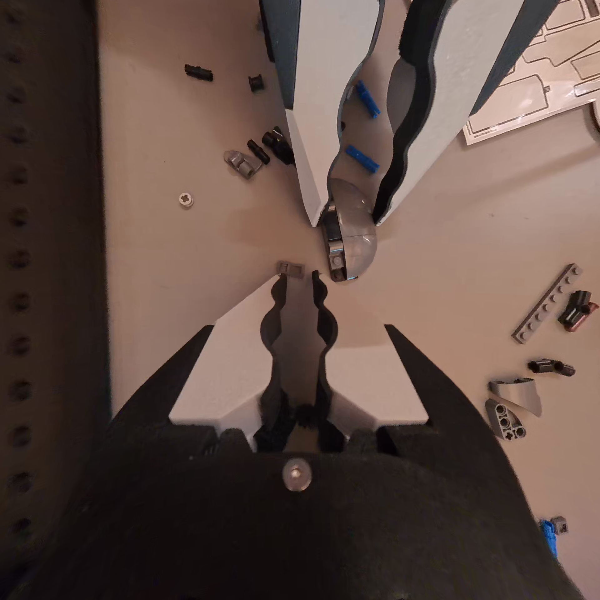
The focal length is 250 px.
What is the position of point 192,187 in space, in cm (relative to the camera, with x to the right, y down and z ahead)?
(-6.7, -7.0, 15.7)

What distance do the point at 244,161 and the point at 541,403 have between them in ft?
0.794

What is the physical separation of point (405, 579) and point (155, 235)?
0.578 feet

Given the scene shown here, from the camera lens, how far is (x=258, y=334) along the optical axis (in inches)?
3.52

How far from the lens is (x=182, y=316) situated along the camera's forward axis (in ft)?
0.500

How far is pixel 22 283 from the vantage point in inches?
5.01

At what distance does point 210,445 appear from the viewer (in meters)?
0.060

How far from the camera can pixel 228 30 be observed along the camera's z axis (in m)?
0.163

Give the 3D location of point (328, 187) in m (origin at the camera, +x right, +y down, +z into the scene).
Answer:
(0.014, -0.057, 0.127)

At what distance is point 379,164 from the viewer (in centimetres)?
16.5

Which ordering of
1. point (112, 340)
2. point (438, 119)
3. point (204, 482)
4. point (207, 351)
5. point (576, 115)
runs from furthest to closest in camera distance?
point (576, 115)
point (112, 340)
point (438, 119)
point (207, 351)
point (204, 482)

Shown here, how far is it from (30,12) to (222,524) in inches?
9.88

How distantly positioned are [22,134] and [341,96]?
164 millimetres

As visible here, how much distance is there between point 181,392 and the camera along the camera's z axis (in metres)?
0.069

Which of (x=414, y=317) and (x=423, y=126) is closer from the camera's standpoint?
(x=423, y=126)

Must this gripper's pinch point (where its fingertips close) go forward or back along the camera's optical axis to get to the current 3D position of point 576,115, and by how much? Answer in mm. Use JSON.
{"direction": "forward", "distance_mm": 22}

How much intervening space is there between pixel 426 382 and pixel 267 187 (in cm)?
14.1

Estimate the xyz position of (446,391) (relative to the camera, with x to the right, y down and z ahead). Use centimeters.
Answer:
(4.1, 2.6, 7.1)

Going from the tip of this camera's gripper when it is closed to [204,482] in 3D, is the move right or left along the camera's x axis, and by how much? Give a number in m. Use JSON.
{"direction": "left", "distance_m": 0.019}

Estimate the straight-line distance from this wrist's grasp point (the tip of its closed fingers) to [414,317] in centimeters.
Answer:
7.8

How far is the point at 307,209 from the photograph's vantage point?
5.65 inches

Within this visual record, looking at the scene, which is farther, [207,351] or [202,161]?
[202,161]

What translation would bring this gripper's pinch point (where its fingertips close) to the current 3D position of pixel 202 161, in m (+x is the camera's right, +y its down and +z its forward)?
(-0.062, -0.072, 0.006)

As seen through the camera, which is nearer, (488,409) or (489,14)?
(489,14)

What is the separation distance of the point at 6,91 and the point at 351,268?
0.207 meters

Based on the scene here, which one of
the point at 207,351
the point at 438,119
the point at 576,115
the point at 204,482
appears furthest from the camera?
the point at 576,115

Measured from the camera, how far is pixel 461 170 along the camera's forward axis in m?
0.168
